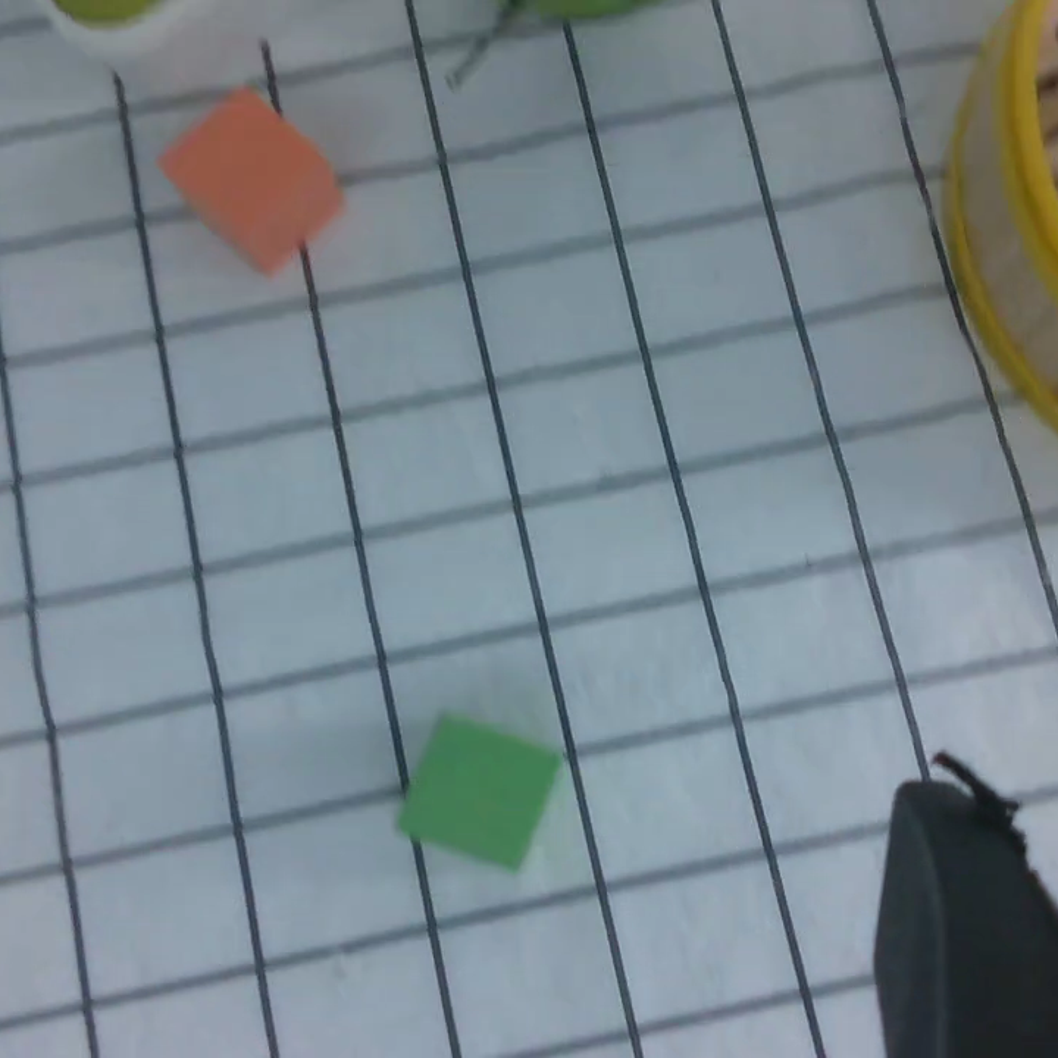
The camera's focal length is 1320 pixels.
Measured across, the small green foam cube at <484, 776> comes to 3 centimeters.
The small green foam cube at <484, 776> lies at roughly 34 centimeters from the camera.
